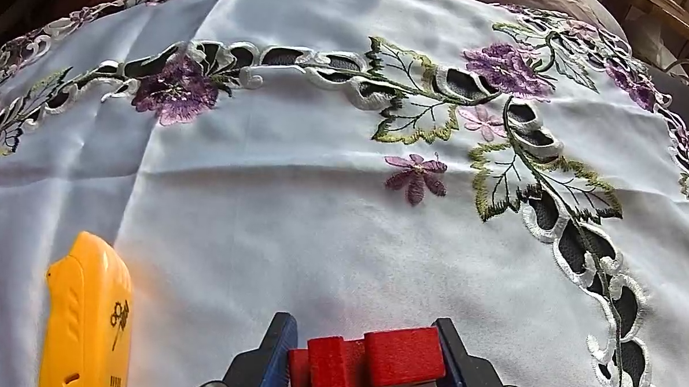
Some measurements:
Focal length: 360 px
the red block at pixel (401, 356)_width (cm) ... 2.1
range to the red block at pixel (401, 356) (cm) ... 9.5
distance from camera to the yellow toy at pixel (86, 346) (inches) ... 3.3
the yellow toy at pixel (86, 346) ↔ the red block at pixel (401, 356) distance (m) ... 0.100
